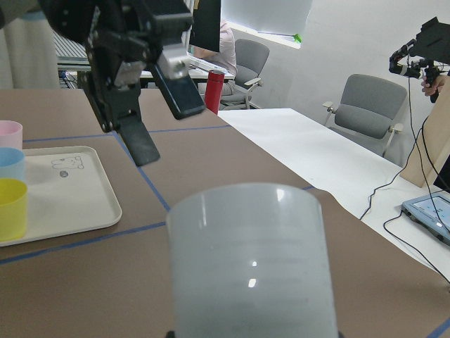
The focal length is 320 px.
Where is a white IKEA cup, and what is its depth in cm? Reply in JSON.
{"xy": [250, 269], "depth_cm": 10.8}
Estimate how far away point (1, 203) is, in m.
0.527
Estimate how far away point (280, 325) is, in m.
0.106
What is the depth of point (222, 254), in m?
0.111
